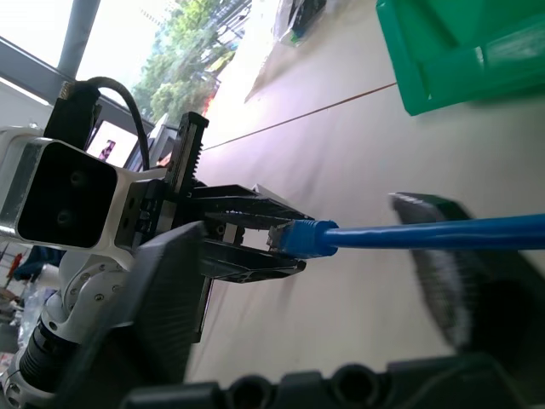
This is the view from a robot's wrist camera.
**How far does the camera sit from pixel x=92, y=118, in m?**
approximately 0.173 m

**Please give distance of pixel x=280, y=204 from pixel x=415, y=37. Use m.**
approximately 0.135 m

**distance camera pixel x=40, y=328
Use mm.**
approximately 232 mm

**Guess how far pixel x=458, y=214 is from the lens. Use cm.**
approximately 7.8 cm

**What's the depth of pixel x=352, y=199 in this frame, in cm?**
approximately 23.5 cm

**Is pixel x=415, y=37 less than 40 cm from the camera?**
yes

